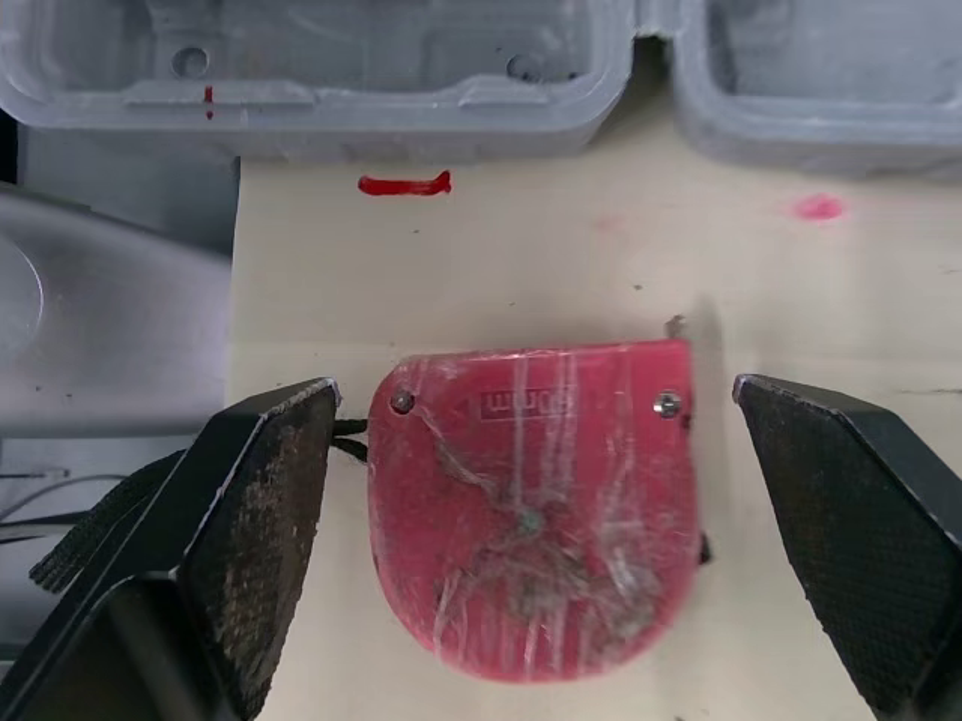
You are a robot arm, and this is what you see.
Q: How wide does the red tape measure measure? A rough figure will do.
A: roughly 5 centimeters
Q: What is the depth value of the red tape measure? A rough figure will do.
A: roughly 9 centimeters
